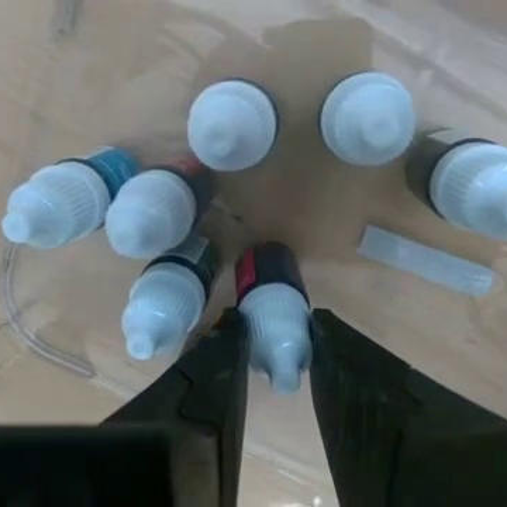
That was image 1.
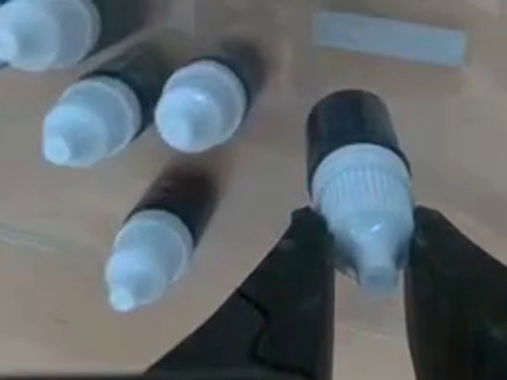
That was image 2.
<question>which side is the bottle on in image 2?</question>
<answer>Left</answer>
